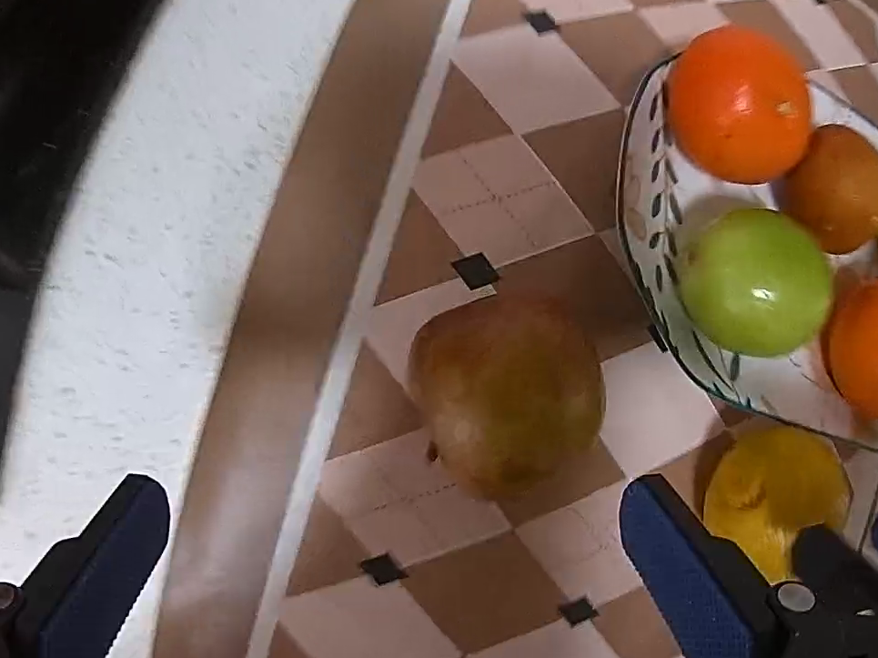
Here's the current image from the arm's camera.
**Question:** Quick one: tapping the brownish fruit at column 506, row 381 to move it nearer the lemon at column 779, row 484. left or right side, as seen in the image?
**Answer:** left

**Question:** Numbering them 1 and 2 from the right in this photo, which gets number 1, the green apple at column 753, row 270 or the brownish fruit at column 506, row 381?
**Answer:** the green apple

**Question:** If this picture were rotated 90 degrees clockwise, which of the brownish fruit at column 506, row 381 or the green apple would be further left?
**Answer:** the brownish fruit

